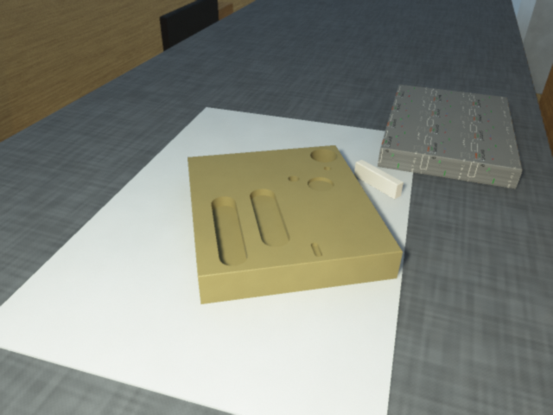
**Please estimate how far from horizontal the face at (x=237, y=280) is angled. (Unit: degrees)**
Roughly 90 deg.

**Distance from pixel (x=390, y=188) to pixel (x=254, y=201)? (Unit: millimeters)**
Roughly 145 mm.

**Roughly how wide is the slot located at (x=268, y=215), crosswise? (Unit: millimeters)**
Roughly 24 mm.

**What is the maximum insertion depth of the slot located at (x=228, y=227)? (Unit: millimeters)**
Roughly 10 mm.

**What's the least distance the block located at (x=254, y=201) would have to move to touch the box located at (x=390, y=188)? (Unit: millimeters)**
Roughly 17 mm.

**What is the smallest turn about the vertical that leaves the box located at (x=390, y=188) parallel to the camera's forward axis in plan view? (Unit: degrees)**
Roughly 38 deg.

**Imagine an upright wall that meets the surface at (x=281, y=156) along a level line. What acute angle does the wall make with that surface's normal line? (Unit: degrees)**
Roughly 0 deg.

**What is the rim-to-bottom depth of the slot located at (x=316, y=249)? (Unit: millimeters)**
Roughly 4 mm.

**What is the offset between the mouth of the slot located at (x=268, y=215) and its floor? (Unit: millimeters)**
Roughly 7 mm.

